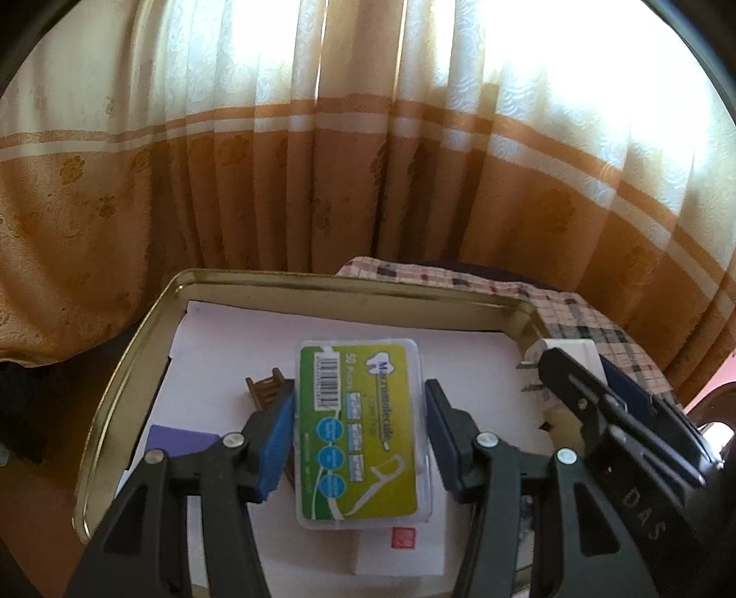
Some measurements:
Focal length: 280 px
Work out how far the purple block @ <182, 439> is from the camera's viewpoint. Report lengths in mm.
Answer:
99 millimetres.
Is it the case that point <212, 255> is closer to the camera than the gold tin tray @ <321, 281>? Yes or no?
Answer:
No.
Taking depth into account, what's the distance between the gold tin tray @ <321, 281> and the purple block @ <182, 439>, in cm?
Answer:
13.5 centimetres.
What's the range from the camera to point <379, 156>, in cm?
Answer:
40.4 centimetres.
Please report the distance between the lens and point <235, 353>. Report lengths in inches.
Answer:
7.1 inches.
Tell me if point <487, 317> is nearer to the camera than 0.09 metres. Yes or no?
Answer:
No.
